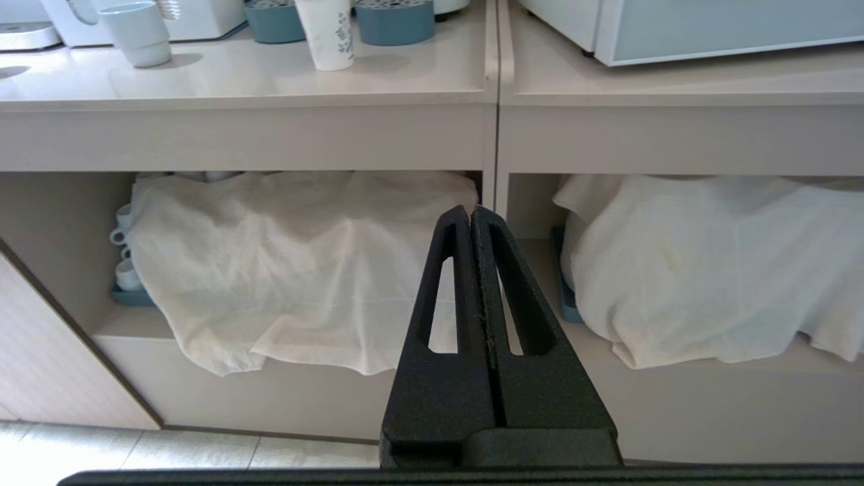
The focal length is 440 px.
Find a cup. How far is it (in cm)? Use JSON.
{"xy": [327, 33], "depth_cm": 54.3}
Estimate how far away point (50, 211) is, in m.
0.811
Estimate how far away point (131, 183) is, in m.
0.990
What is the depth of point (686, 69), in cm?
50.8
